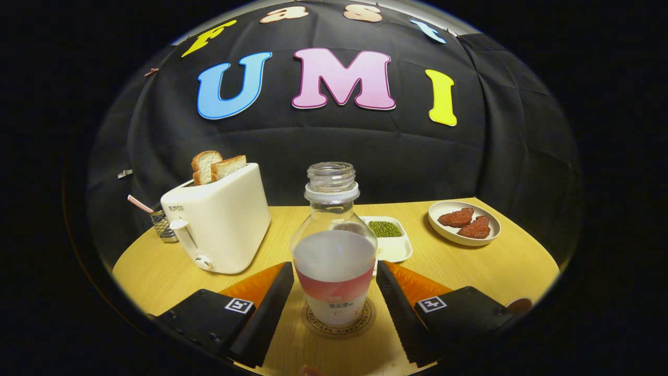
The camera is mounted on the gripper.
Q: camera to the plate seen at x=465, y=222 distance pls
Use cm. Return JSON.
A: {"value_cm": 31.8}
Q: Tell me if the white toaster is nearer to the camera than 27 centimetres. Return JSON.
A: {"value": true}
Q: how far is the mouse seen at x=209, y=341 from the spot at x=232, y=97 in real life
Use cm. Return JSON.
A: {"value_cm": null}
